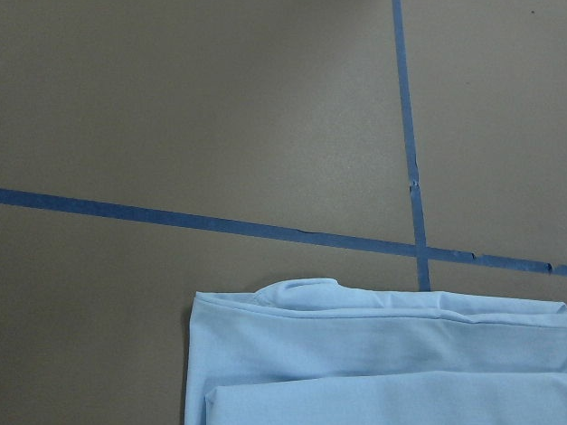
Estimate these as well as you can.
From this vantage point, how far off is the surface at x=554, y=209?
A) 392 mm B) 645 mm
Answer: A)
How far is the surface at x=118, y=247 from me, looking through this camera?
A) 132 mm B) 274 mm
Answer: B)
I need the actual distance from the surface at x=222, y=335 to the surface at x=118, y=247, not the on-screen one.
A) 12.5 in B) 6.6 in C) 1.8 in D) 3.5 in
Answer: D)
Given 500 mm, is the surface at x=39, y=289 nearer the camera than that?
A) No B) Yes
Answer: B)
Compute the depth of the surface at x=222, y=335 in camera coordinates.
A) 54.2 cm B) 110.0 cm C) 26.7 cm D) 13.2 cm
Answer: C)
